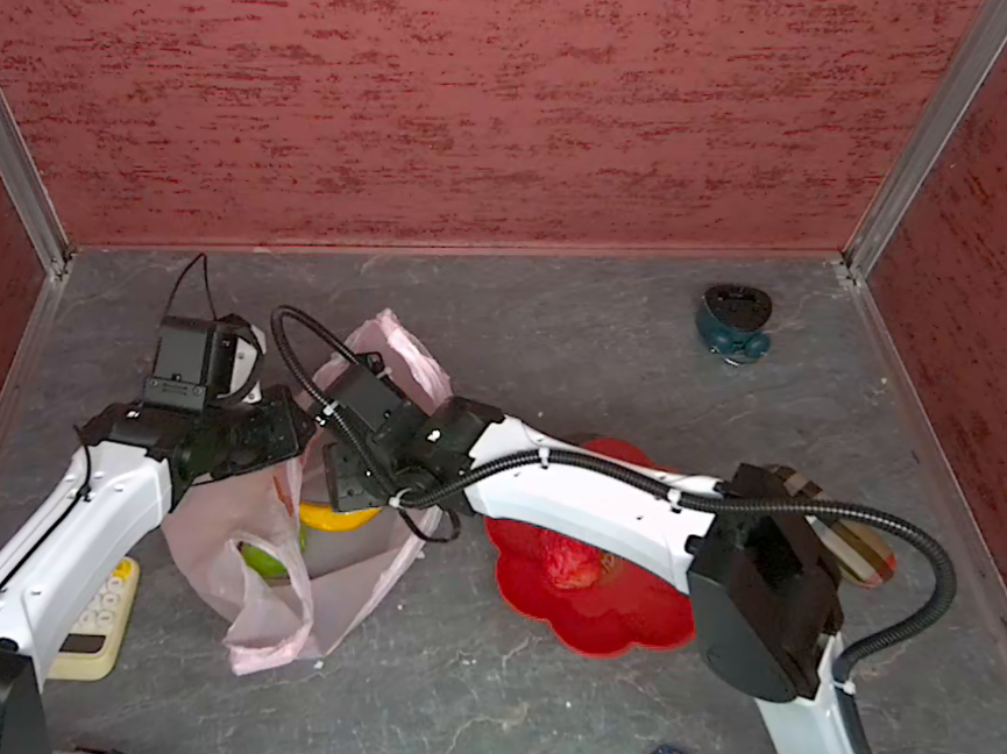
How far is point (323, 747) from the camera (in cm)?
81.6
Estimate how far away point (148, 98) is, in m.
1.072
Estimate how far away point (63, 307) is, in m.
1.175
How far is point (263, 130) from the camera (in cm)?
110.2
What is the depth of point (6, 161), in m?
1.113
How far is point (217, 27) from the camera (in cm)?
98.8
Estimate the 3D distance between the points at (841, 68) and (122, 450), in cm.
94.5
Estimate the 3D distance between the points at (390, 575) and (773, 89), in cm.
76.1
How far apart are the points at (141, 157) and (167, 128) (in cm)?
6.4
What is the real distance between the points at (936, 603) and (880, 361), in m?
0.767
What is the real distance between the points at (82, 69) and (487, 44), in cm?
49.8
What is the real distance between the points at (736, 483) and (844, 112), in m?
0.759
